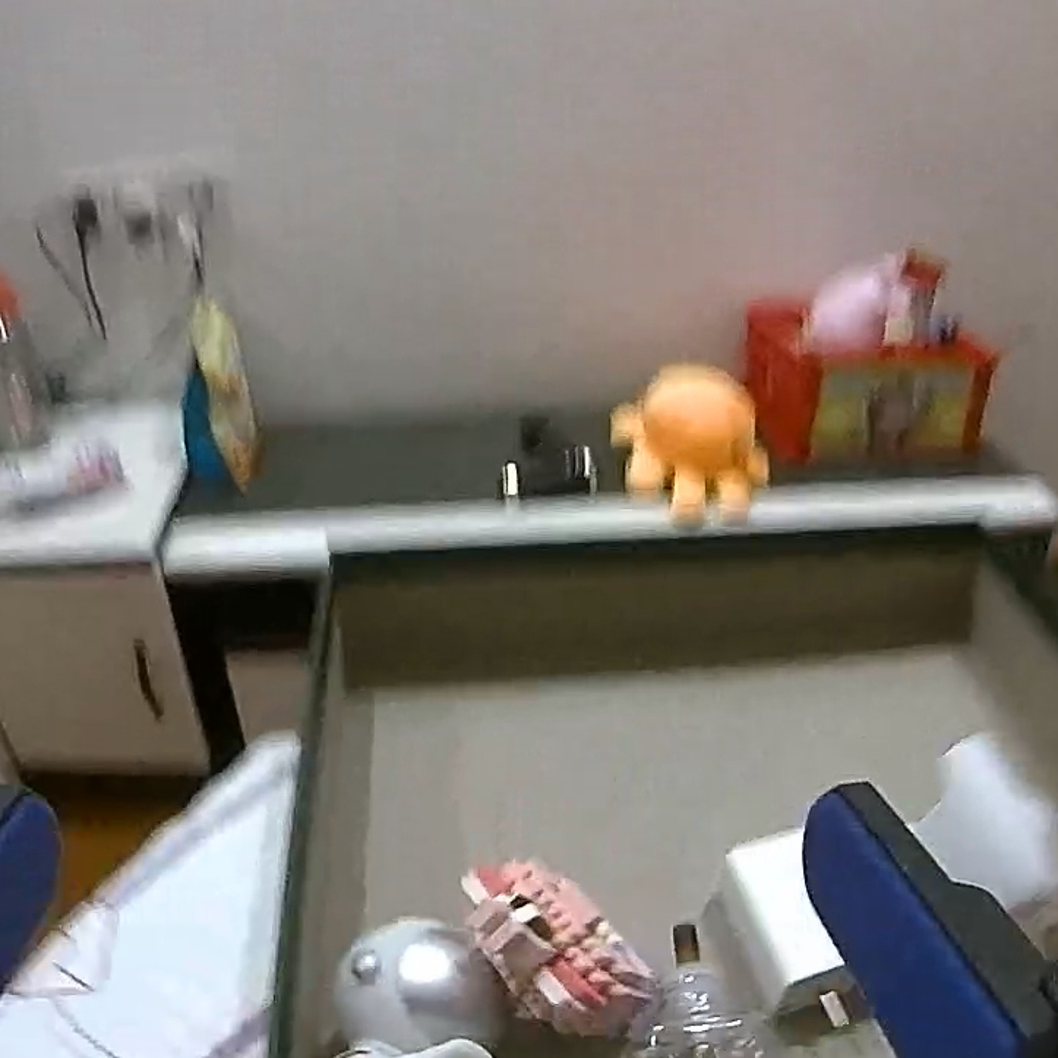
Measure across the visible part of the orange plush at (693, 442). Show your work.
Physical size ≈ 15.6 cm
Edge pixels: (630, 459), (755, 427)
Apparent size = √((755 - 630)² + (459 - 427)²) = 129 px
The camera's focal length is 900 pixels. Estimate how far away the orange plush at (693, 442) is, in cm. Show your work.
Depth = focal length · physical size / apparent size = 900 · 15.6 / 129 = 108.8 cm
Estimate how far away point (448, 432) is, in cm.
122.9
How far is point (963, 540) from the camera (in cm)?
32.6
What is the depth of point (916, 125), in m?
1.070
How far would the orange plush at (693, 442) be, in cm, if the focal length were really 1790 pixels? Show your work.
Depth = focal length · physical size / apparent size = 1790 · 15.6 / 129 = 216.5 cm
